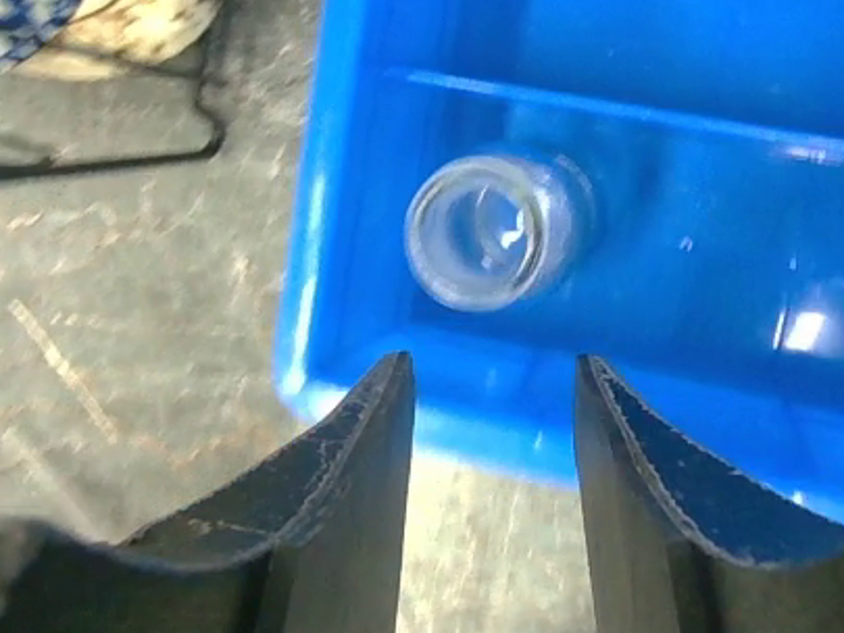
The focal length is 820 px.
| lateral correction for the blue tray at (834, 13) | right |
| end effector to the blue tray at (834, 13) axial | 13.8 centimetres |
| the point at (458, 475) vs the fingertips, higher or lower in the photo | lower |
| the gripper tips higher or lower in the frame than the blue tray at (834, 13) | lower |
